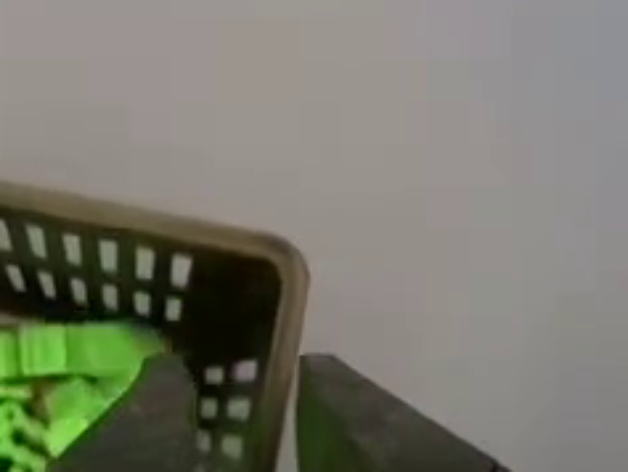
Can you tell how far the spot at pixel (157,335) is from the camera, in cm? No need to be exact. 17 cm.
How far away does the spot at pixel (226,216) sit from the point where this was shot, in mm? 199 mm.
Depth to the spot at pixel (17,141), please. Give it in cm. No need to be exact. 19 cm.
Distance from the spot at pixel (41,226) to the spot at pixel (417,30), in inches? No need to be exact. 5 in.
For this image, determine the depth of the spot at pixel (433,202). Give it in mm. 210 mm.
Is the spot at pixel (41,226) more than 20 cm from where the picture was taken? No.
